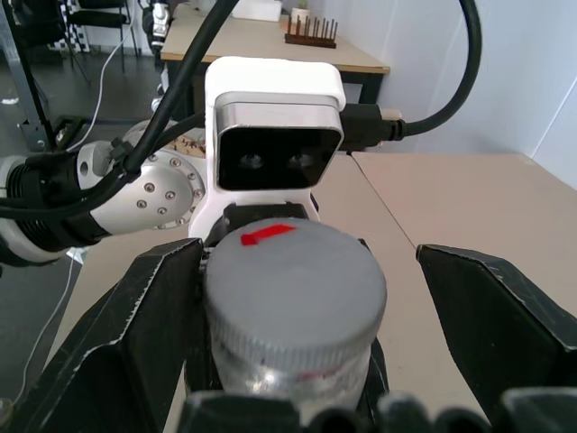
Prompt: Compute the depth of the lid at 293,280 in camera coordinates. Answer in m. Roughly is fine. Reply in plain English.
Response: From the viewpoint of this photo, the lid at 293,280 is 0.09 meters away.

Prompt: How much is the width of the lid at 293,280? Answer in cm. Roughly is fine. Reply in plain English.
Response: The width across the lid at 293,280 works out to 4 centimeters.

